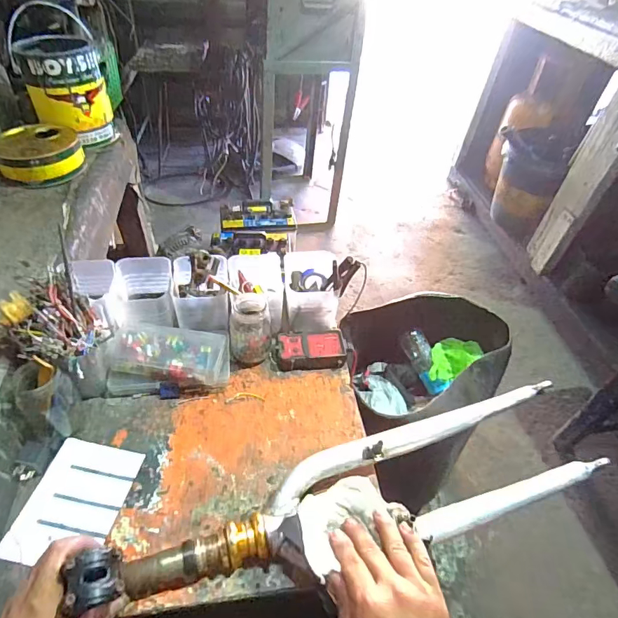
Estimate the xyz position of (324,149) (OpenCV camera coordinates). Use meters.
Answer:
(0.072, -0.730, 1.927)

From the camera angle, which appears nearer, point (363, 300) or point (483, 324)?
point (483, 324)

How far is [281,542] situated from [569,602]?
791 mm

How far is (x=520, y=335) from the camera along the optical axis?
4.792 ft

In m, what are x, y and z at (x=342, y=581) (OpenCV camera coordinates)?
(0.033, 0.263, 0.429)

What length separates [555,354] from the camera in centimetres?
141.6

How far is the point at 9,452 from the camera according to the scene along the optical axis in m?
0.514

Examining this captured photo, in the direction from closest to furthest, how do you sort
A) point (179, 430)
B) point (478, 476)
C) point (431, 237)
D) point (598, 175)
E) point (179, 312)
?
point (179, 430) < point (179, 312) < point (478, 476) < point (598, 175) < point (431, 237)

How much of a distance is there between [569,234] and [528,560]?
1022 millimetres

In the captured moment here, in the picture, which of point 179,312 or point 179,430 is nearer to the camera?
point 179,430

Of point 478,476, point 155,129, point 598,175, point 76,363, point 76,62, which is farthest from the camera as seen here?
point 155,129

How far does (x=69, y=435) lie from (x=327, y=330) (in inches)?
15.99

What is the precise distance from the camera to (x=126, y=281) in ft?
2.371

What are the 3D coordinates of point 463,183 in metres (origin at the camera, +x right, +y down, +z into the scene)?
(0.769, -0.626, 2.121)

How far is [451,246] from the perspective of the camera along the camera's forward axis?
178.4 cm

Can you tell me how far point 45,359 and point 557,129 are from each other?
5.890 ft

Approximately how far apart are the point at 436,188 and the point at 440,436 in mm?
1906

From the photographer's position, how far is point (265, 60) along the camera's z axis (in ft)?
4.318

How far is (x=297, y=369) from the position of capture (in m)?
0.675

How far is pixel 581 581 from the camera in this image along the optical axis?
94.0 cm

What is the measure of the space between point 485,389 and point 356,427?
0.340m

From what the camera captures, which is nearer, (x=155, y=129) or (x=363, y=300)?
(x=363, y=300)

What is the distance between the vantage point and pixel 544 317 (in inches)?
59.57
